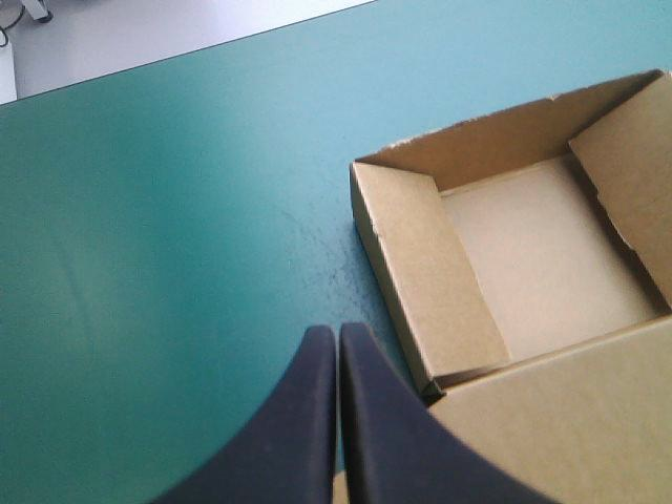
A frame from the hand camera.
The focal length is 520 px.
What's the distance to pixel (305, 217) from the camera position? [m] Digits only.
0.520
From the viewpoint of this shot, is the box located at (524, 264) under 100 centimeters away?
yes
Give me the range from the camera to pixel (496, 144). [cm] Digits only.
46.3
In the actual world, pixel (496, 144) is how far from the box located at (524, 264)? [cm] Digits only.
11.4
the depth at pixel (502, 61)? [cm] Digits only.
58.6
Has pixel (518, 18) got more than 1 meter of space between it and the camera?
no
